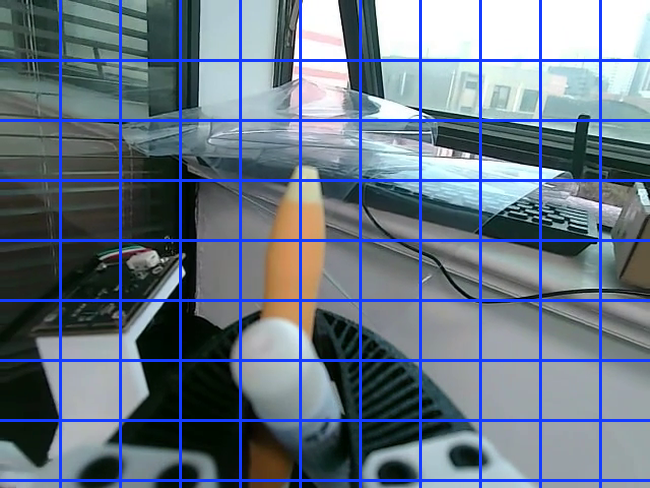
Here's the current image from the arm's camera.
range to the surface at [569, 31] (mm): 688
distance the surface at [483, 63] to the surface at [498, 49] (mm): 31
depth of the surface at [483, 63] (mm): 772
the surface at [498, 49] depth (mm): 752
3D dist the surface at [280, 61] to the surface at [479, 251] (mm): 550
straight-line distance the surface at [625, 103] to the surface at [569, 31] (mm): 135
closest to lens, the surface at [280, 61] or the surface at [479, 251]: surface at [479, 251]
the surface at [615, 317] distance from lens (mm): 365
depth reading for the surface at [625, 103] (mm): 668
